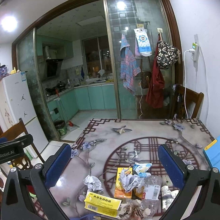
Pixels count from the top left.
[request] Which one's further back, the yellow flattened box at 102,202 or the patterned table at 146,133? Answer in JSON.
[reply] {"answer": "patterned table"}
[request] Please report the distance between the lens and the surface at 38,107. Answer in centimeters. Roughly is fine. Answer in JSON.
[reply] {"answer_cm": 160}
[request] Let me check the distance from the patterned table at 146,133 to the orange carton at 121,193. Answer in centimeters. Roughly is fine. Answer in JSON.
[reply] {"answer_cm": 40}
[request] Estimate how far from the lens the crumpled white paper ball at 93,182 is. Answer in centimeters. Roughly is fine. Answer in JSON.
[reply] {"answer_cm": 29}
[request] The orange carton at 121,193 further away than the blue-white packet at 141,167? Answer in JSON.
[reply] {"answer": false}
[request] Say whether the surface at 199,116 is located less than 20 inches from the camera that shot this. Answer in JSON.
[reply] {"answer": false}
